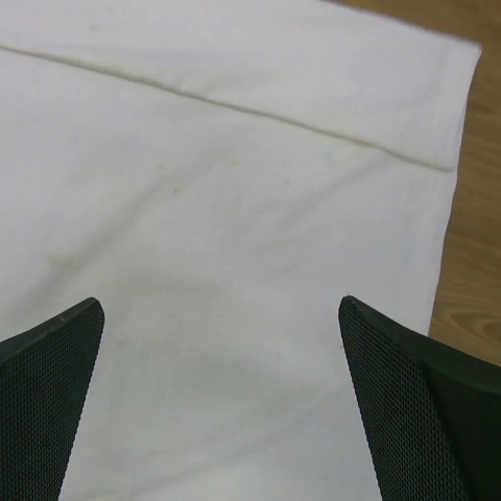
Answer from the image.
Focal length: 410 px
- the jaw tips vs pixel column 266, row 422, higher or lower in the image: higher
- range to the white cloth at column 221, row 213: 29.1 centimeters
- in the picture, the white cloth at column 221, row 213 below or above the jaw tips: above
